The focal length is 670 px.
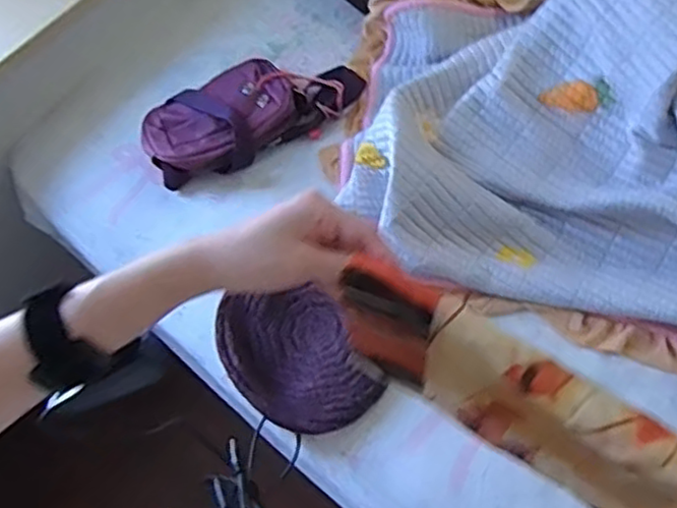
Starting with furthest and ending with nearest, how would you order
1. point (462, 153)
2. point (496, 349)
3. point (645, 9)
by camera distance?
point (462, 153) > point (645, 9) > point (496, 349)

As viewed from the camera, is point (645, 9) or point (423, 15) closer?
point (645, 9)

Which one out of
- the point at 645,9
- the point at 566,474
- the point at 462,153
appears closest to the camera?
the point at 566,474

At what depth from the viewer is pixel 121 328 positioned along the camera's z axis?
0.418 meters

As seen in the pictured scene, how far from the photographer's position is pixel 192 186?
103.3cm

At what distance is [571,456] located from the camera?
472 mm

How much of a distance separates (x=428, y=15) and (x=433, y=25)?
18 millimetres

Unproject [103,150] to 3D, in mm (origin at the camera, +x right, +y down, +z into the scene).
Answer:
(-371, -171, 1098)

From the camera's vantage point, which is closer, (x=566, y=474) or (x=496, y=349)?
(x=496, y=349)

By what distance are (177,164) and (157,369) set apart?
22.53 inches

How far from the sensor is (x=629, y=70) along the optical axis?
2.614 ft

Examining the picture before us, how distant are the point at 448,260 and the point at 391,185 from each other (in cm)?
12.1

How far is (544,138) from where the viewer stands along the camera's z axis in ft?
2.951

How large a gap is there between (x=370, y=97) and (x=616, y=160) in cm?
38.1

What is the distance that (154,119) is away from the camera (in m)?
1.040

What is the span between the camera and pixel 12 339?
40.1cm

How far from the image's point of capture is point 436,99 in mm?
944

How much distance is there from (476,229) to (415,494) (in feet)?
1.082

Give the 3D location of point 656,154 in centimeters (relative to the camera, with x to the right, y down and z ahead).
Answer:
(41.3, -12.9, 82.3)

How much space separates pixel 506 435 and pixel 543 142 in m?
0.528

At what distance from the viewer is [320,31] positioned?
1.110m

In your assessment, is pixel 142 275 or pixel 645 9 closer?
pixel 142 275

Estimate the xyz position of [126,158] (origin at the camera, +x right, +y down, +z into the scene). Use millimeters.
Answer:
(-325, -154, 1068)
